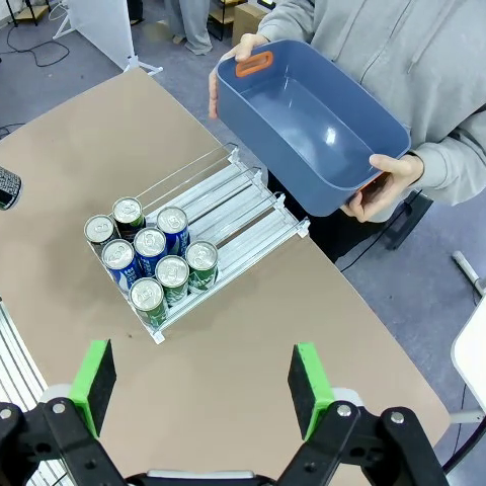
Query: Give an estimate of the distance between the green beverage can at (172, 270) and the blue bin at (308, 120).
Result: 13.5 in
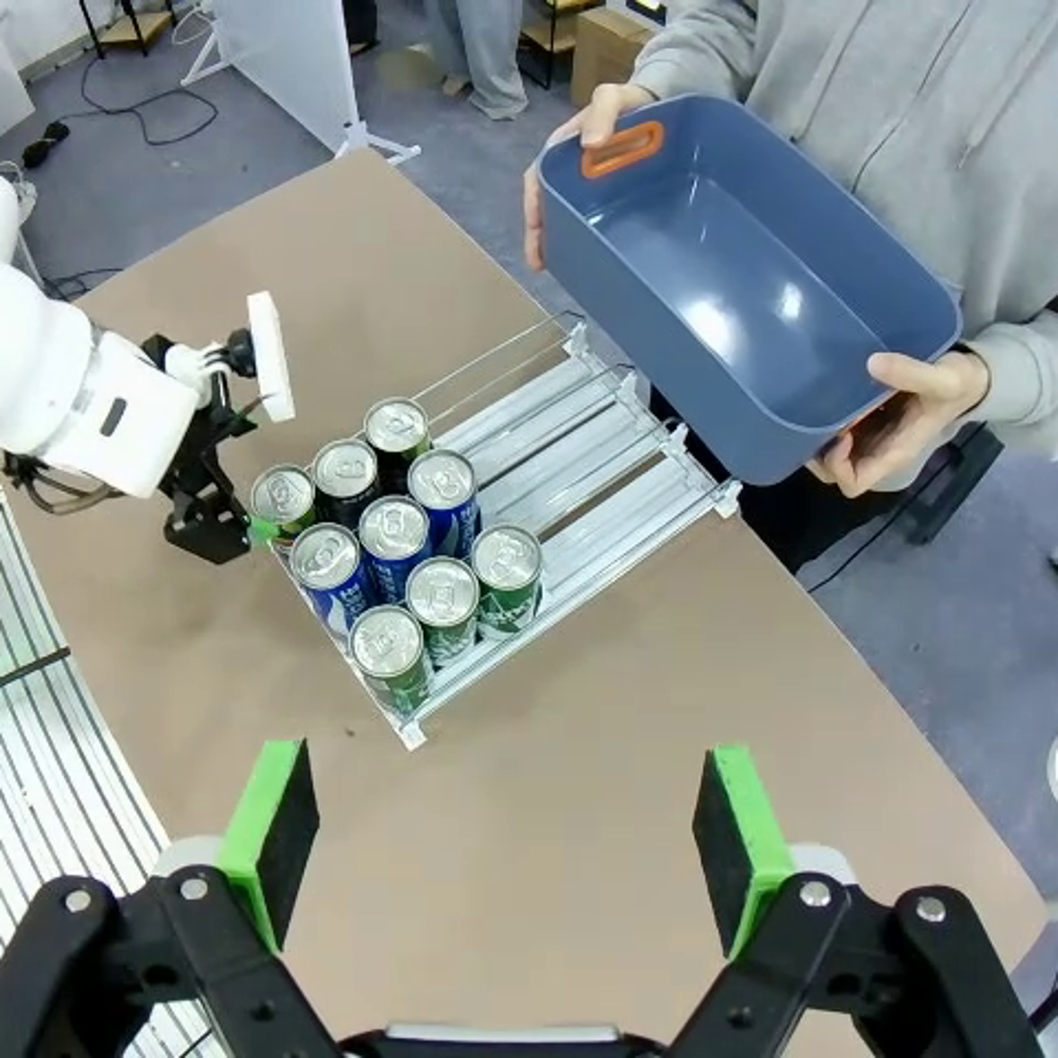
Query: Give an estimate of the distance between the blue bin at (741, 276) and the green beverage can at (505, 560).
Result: 11.4 in
